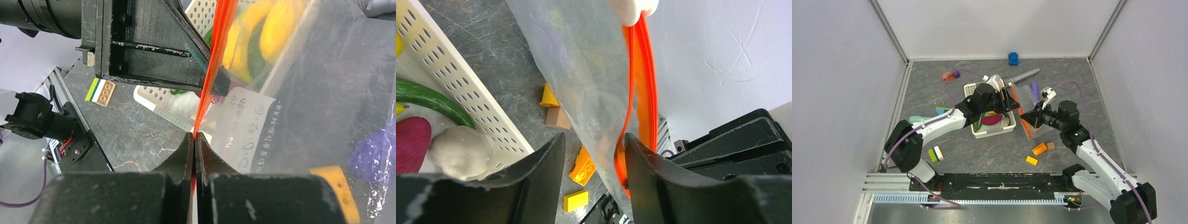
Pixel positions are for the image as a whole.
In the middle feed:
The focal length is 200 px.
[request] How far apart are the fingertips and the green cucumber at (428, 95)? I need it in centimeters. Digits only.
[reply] 17.3
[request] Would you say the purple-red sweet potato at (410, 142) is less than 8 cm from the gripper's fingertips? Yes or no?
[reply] no
